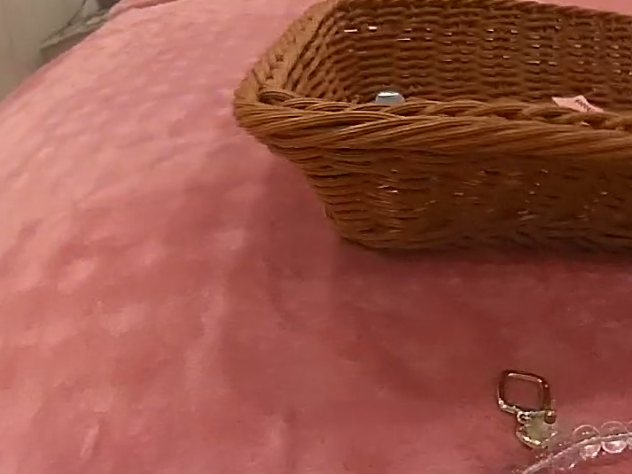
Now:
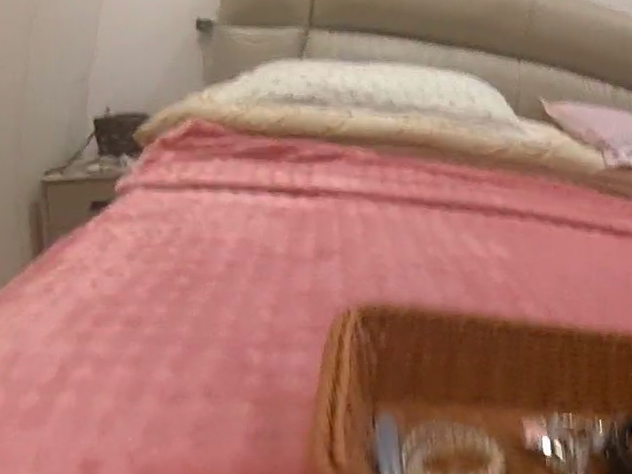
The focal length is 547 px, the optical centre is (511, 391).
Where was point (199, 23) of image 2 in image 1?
out of view
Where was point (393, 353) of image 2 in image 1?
[384, 44]
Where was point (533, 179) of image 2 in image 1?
out of view
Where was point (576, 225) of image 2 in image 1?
out of view
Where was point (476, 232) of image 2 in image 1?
out of view
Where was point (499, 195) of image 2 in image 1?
out of view
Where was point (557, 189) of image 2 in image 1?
out of view
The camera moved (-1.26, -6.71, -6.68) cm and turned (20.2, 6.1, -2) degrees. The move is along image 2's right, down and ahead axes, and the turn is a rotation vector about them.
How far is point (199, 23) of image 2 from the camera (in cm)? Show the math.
Match in image 1: out of view, so can't triangulate
Estimated depth ≈ 121.1 cm
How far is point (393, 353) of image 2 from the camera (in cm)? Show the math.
Match in image 1: (384, 44)
Lens distortion: too large to triangulate
Estimated depth ≈ 34.5 cm
